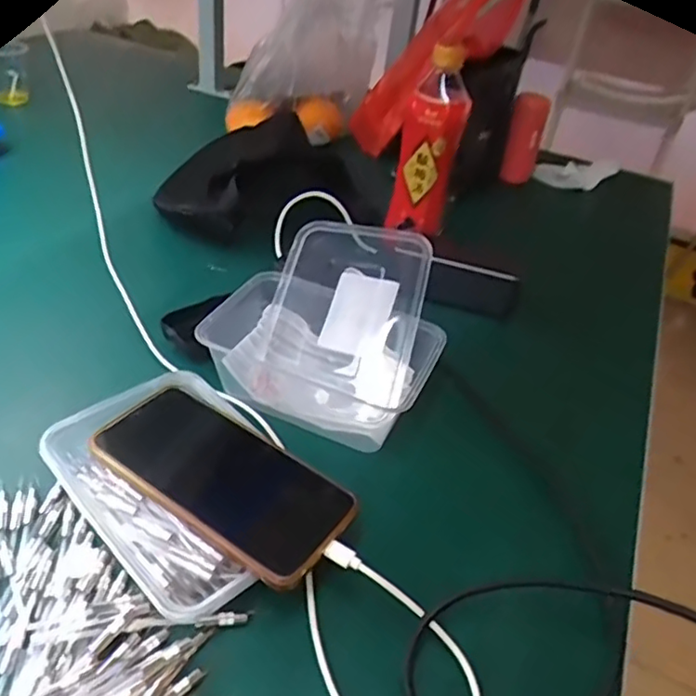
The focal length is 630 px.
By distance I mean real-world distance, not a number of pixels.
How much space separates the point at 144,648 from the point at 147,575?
1.43 inches

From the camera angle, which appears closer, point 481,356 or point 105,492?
point 105,492

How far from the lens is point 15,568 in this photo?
0.362 m

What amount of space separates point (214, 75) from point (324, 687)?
109.1 centimetres

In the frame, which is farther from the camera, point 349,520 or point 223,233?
point 223,233

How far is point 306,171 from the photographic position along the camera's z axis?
776 mm

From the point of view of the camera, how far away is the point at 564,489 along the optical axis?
1.994 feet

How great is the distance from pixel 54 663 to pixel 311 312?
1.054 feet

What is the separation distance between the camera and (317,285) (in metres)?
0.549

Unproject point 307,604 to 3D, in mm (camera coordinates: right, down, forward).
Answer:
(-24, 150, 370)

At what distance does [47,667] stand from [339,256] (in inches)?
14.26

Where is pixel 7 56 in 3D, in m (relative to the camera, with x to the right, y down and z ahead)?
(-0.541, -0.464, 1.004)

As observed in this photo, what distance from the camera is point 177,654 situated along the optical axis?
331 mm

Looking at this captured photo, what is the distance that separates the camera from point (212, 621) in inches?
13.82

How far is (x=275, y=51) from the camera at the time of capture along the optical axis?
877 millimetres

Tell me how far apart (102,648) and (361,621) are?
0.140 m

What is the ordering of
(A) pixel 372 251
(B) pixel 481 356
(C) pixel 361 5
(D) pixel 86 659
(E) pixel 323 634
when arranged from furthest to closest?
(C) pixel 361 5, (B) pixel 481 356, (A) pixel 372 251, (E) pixel 323 634, (D) pixel 86 659

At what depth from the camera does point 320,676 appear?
1.120 feet

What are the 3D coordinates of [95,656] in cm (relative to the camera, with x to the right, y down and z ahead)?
(-13.0, 15.9, 32.5)

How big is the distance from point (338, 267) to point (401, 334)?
80 millimetres

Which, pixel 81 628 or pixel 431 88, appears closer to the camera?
pixel 81 628

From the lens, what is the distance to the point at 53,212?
690mm

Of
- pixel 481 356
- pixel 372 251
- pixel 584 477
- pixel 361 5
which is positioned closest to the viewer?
pixel 372 251
